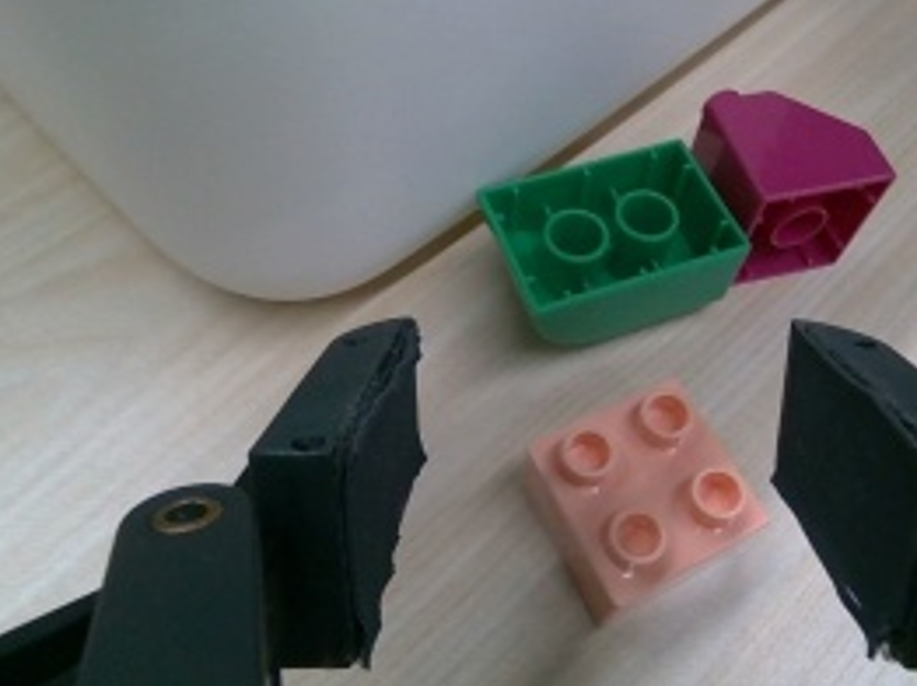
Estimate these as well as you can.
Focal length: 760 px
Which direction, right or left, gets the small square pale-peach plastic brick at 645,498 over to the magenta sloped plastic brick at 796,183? right
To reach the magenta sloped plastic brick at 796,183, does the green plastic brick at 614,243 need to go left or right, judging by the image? right
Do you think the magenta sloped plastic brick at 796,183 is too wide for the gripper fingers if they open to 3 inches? no
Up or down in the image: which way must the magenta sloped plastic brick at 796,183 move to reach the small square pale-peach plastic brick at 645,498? down
